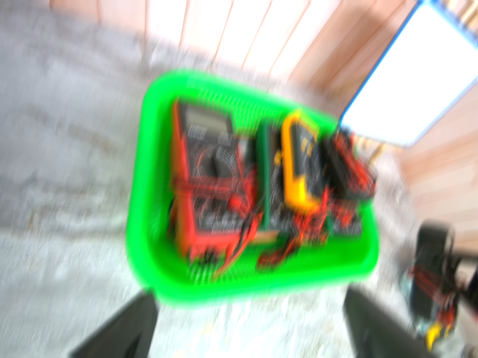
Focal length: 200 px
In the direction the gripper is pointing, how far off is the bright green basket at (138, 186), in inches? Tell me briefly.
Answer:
About 4 in along the axis.
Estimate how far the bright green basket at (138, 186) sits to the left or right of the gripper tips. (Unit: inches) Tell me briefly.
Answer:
Close to 4 in left.
